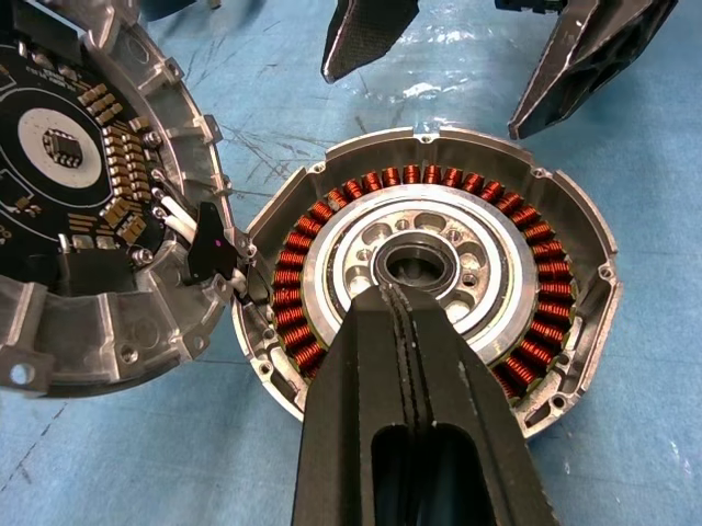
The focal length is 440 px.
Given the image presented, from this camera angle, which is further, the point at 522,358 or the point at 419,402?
the point at 522,358

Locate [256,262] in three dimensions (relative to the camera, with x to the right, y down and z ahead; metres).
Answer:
(-0.025, 0.000, 0.117)

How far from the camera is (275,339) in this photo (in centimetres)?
10.8

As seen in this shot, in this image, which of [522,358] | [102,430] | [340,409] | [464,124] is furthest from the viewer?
[464,124]

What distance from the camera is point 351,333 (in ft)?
0.256

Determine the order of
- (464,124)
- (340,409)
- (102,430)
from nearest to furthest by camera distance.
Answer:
(340,409), (102,430), (464,124)

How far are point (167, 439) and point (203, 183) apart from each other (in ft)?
0.239

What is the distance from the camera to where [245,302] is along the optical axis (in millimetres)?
109

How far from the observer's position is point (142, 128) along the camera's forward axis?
103mm

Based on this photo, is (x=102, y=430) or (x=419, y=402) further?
(x=102, y=430)

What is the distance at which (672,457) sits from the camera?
0.103m

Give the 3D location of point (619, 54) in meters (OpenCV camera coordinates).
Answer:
(0.068, -0.053, 0.107)

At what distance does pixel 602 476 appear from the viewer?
0.336 ft

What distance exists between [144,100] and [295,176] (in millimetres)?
44

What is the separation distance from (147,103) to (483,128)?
12.8cm

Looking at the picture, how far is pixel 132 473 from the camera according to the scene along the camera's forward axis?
4.62 inches

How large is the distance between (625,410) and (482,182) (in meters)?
0.071

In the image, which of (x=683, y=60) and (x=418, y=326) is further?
(x=683, y=60)

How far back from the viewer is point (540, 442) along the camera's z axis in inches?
4.29

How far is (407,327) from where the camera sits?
0.078 m

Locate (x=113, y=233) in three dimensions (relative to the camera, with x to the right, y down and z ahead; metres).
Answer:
(-0.048, -0.006, 0.088)

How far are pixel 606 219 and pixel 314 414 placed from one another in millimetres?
128
